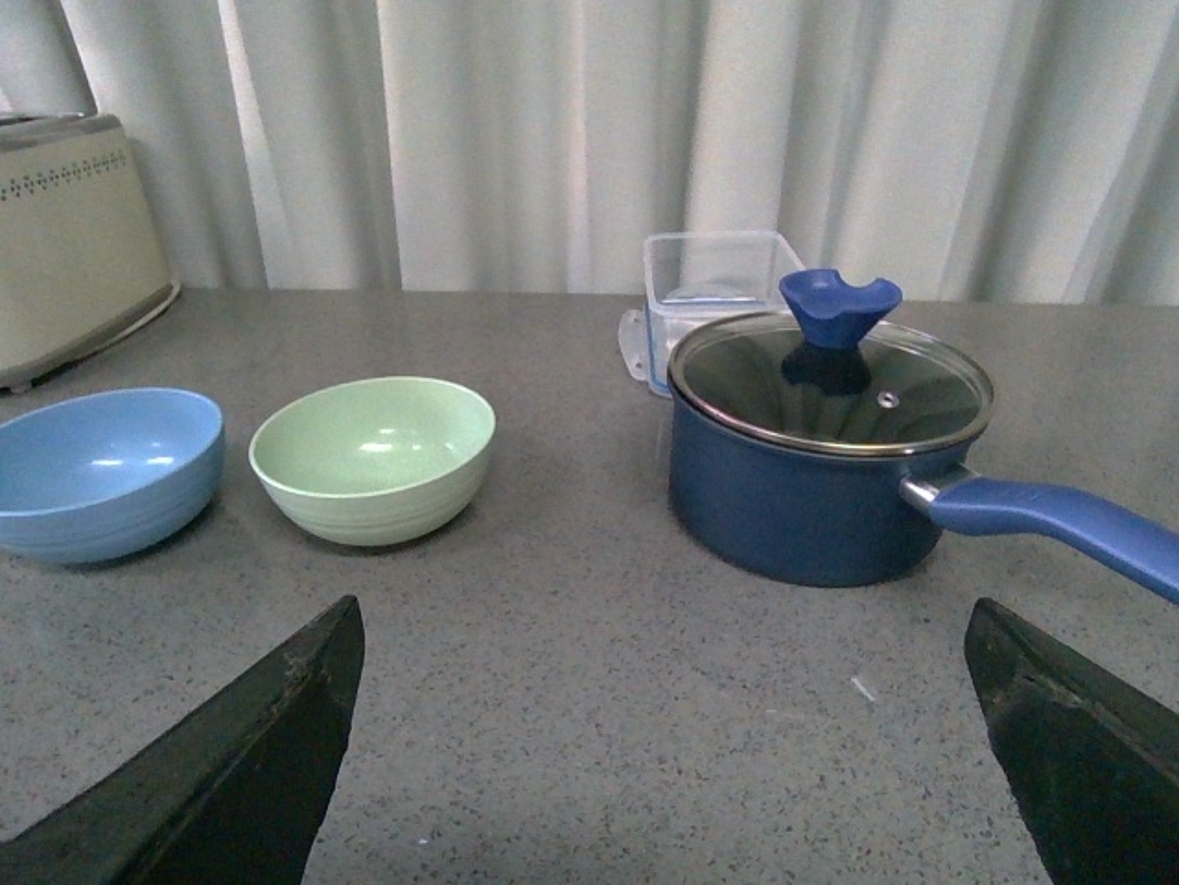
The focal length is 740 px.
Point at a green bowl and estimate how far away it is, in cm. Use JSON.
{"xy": [371, 461], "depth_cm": 46.6}
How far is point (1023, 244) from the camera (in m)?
0.755
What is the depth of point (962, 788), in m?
0.280
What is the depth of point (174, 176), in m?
0.729
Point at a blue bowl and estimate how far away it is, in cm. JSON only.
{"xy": [107, 471], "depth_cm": 45.0}
